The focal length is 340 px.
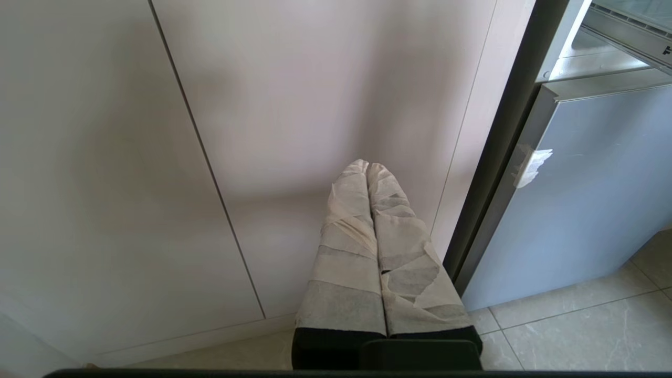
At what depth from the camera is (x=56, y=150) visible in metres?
0.471

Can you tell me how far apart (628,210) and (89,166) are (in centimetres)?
115.9

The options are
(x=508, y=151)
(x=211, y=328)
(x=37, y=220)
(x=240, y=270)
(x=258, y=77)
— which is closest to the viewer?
(x=258, y=77)

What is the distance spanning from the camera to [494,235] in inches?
30.86

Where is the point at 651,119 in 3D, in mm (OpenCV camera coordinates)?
(579, -133, 622)

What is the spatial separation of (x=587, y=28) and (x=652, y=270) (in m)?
1.122

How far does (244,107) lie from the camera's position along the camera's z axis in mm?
497

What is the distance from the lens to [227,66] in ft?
1.474

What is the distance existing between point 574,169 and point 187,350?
1.095m

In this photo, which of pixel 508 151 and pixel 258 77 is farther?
pixel 508 151

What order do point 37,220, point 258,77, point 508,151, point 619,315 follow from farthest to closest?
point 619,315 → point 508,151 → point 37,220 → point 258,77

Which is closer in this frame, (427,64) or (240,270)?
(427,64)

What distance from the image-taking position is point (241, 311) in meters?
0.909

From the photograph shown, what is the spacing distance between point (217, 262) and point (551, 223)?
2.531 ft

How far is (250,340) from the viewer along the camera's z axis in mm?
1041

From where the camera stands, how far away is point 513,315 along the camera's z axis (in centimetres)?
111.5

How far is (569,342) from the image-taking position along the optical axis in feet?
3.446

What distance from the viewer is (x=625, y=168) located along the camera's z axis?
2.343 feet

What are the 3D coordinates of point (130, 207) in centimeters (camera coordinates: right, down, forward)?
(-34.3, 2.5, 57.2)

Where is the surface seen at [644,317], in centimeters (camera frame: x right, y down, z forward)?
(99.8, 40.4, 109.6)

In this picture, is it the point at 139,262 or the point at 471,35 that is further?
the point at 139,262

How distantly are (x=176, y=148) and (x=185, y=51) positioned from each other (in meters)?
0.153

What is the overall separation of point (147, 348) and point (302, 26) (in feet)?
3.073
